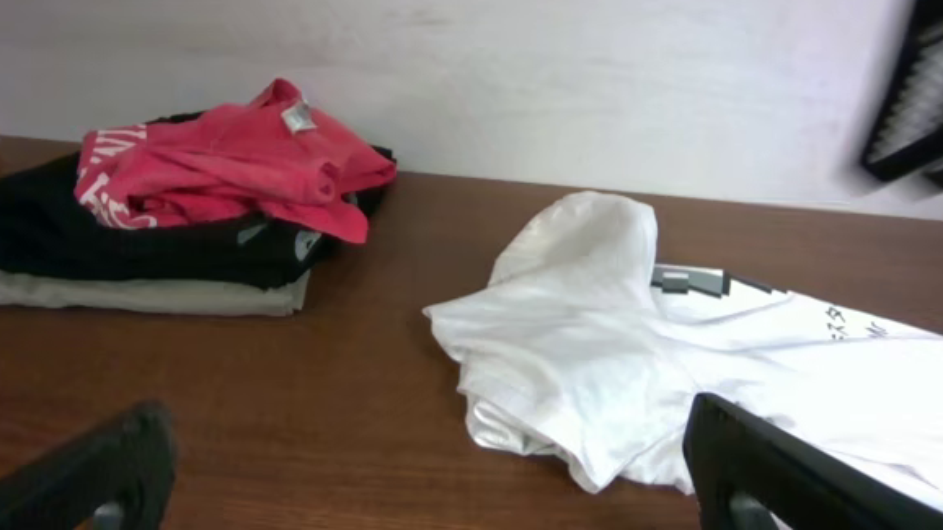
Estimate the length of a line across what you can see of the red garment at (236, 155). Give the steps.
Actual size ≈ 27.2 cm
Edge pixels: (83, 146), (394, 166)
Size in the image = sqrt((394 - 83)^2 + (166 - 146)^2) = 312 px
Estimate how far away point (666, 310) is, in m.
0.415
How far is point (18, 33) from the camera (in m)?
0.586
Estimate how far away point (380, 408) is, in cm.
32.2
